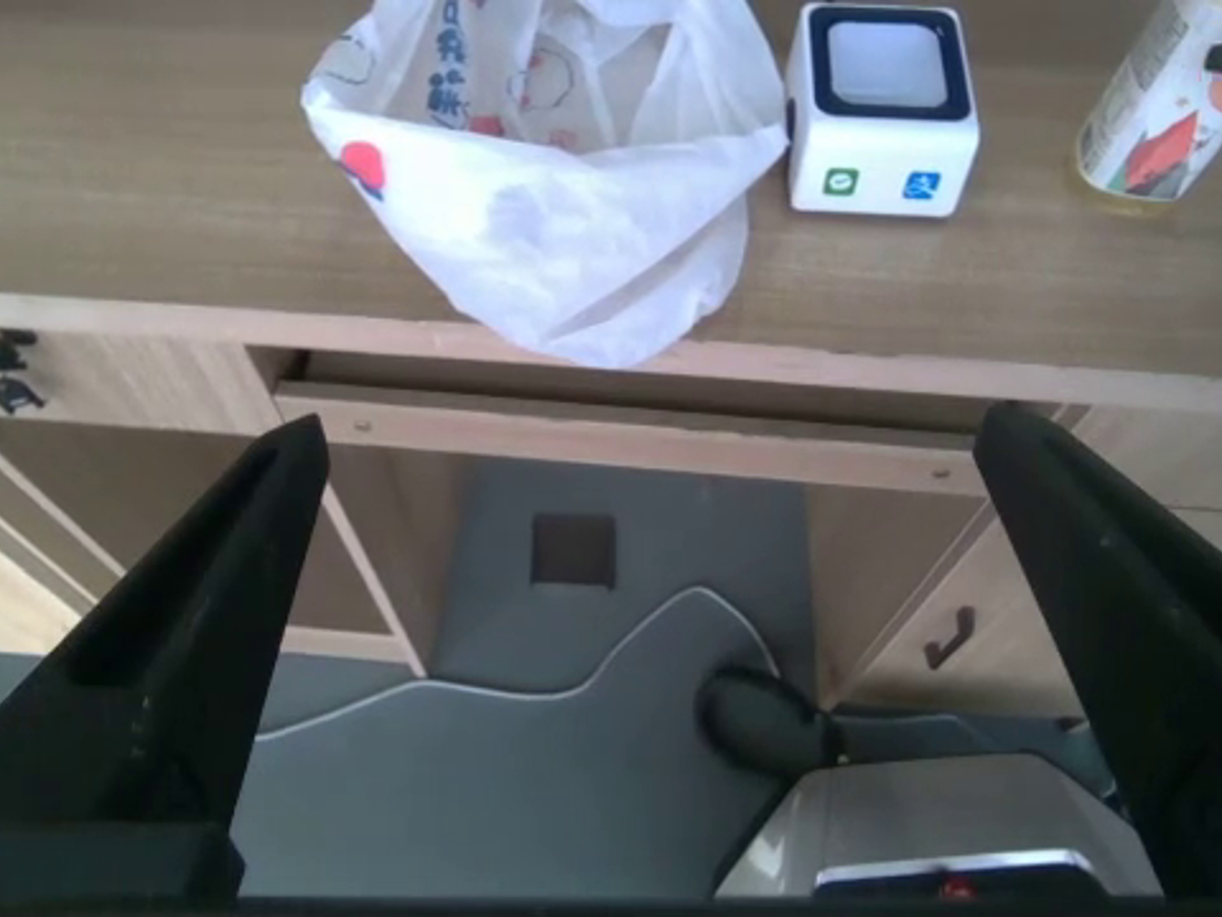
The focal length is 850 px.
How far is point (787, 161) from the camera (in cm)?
52.3
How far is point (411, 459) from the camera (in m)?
0.914
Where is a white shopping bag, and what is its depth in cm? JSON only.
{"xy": [561, 179], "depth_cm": 39.3}
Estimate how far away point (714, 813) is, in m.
0.996
